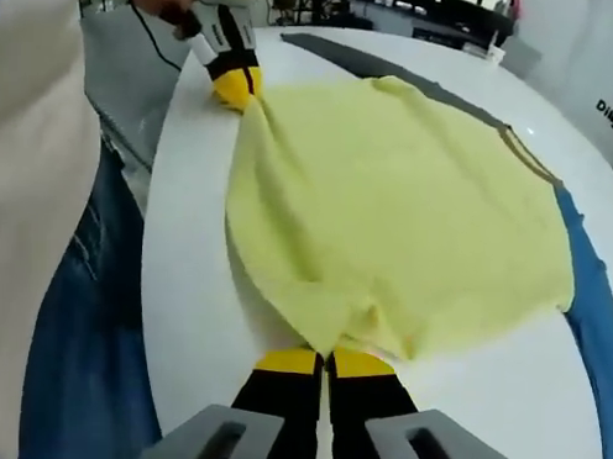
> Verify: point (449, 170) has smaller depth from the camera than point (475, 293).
no
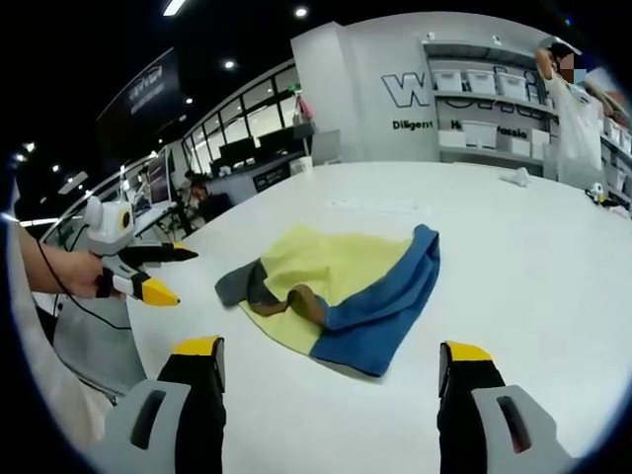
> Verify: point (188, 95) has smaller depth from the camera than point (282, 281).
no
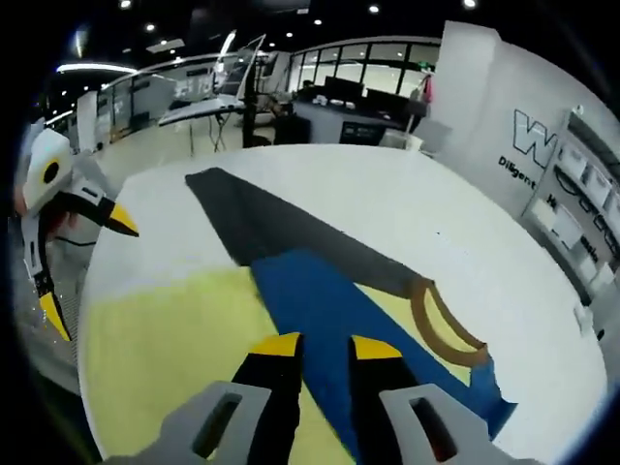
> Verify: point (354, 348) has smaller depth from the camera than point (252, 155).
yes
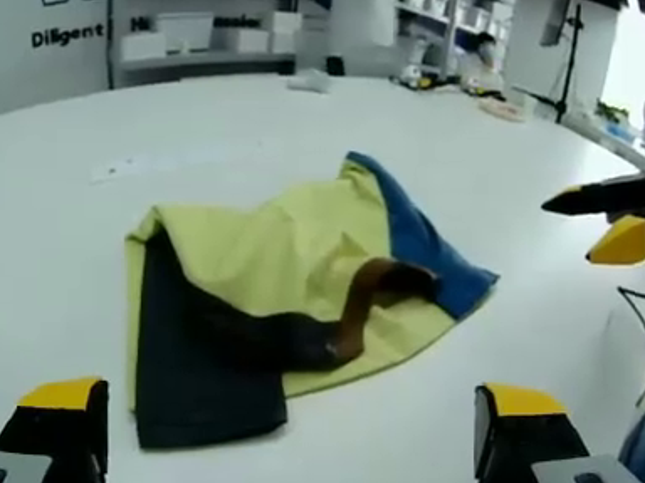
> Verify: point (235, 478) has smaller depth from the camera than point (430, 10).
yes
